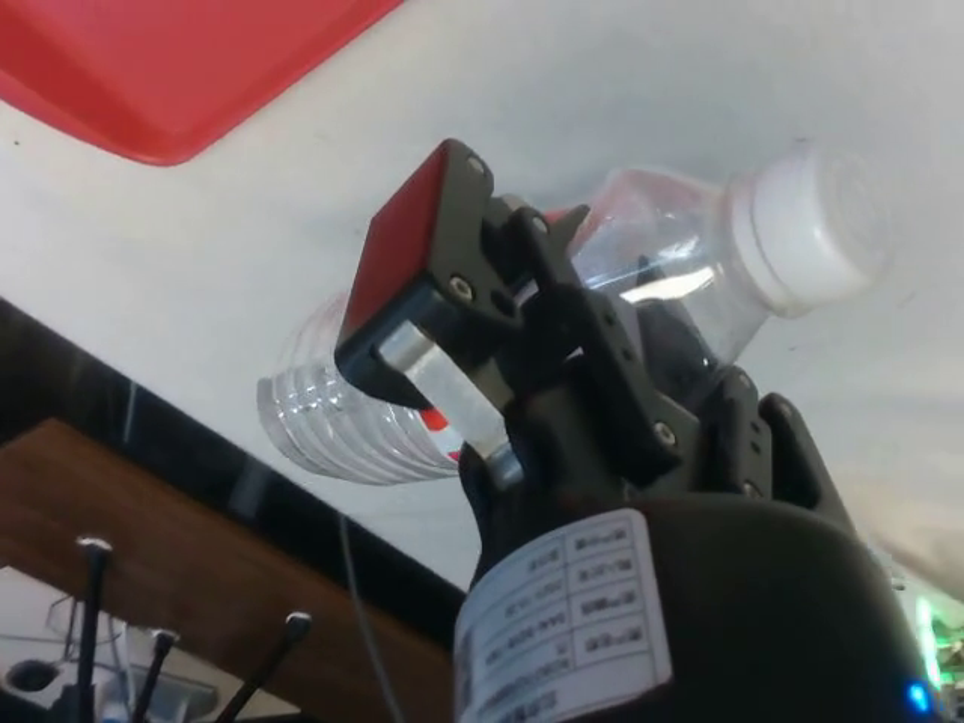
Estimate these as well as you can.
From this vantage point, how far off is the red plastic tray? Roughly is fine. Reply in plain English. The camera is 49cm from the red plastic tray.
